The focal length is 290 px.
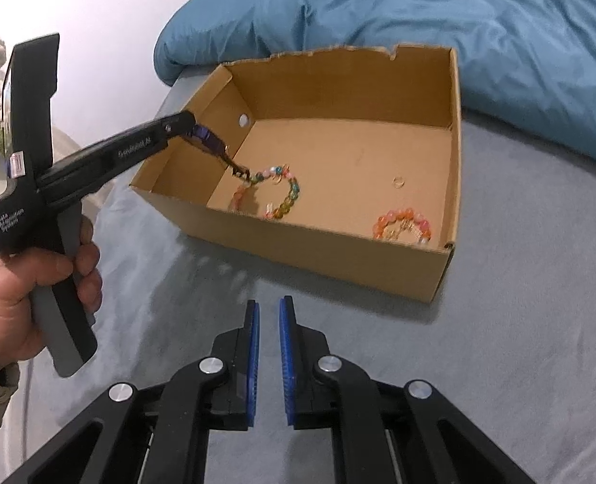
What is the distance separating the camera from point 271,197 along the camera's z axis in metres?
0.35

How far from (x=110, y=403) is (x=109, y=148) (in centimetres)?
12.5

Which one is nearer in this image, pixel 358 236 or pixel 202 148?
pixel 358 236

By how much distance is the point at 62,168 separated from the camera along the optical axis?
0.11m

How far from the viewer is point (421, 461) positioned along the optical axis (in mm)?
49

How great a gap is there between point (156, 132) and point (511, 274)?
300 mm

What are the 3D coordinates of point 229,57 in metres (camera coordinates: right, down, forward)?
(-0.129, -0.373, 0.498)

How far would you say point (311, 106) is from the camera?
14.50 inches

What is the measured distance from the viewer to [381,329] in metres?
0.24

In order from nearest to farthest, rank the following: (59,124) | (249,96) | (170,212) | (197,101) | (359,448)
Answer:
(359,448)
(170,212)
(197,101)
(249,96)
(59,124)

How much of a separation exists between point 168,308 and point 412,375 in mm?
275

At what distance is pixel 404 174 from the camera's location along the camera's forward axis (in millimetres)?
304

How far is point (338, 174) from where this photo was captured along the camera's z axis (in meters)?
0.33

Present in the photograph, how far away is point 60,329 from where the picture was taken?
13.8 centimetres

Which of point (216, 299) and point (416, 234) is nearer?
point (416, 234)

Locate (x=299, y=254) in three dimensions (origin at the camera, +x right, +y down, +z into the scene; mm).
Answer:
(1, 11, 243)

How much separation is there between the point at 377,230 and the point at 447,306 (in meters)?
0.10
